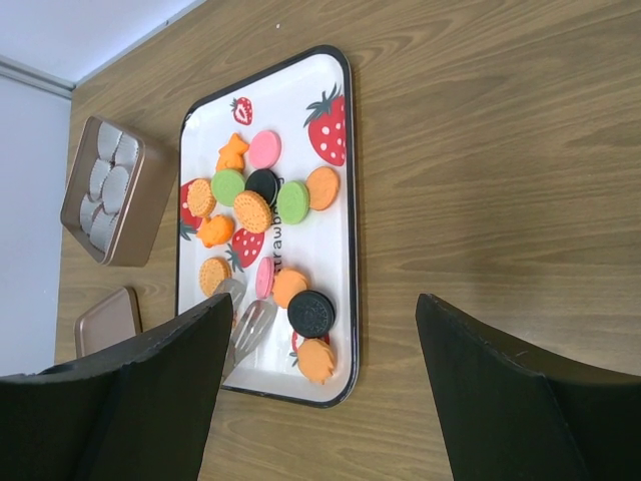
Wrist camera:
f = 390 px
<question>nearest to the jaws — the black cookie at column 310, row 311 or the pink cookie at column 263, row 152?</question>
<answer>The black cookie</answer>
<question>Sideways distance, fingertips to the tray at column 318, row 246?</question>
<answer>Left 0.2 inches</answer>
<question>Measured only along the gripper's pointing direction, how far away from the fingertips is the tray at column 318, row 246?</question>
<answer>6.4 inches</answer>
